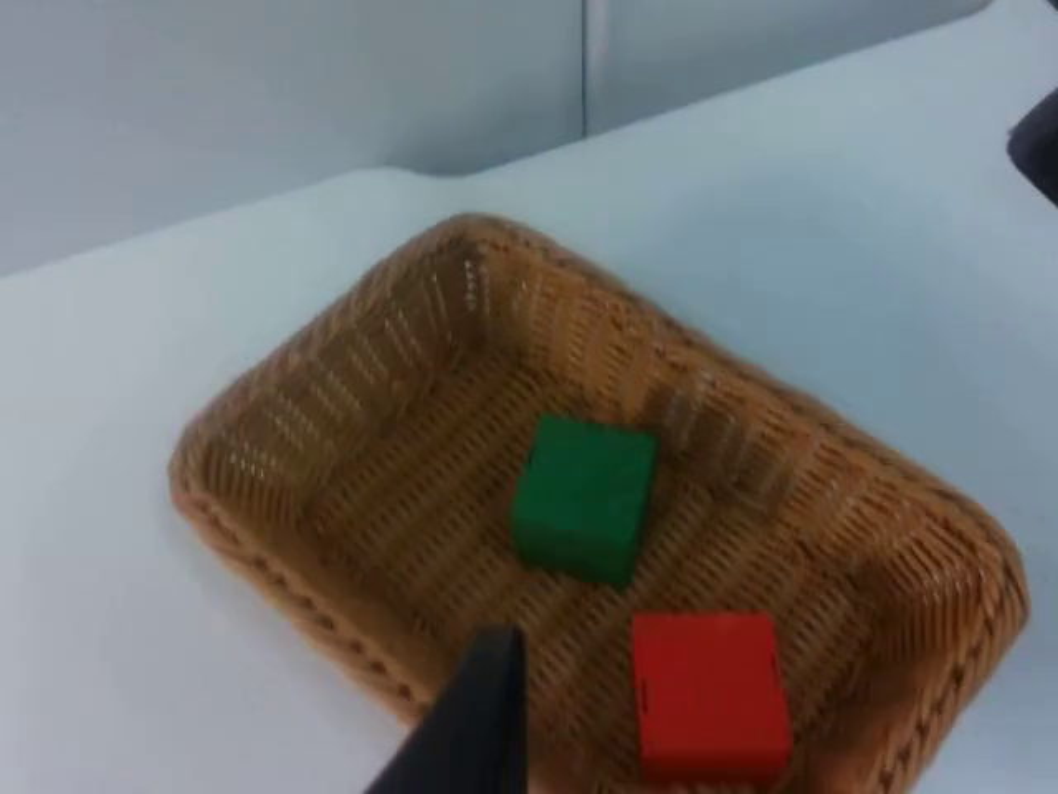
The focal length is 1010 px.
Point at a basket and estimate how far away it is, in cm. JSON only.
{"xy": [351, 475], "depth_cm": 45.6}
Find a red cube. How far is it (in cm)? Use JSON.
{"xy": [711, 698], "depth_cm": 9.2}
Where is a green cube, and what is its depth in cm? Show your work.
Pixel: (582, 495)
Edge pixels: (567, 571), (596, 424)
Apparent span = sqrt((596 - 567)^2 + (571 - 424)^2) = 150 px
Actual span: about 6.3 cm
Depth = focal length * actual span / apparent span = 1010 * 6.3 / 150 = 42.4 cm
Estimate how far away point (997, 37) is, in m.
0.605
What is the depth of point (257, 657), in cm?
42.7
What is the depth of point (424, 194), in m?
0.559
